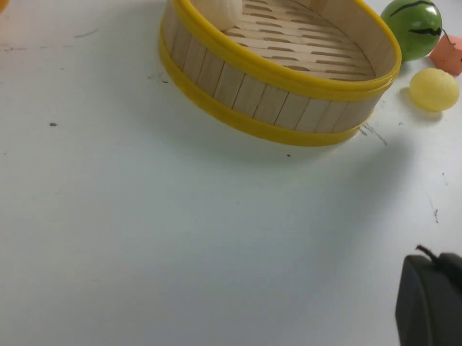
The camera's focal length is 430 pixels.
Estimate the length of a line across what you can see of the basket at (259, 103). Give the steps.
Actual size ≈ 21.0 cm
Edge pixels: (167, 73), (398, 73)
Size in pixels = 398 - 167 = 231 px
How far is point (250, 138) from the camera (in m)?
0.370
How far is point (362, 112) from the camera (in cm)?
39.5
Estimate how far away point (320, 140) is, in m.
0.392
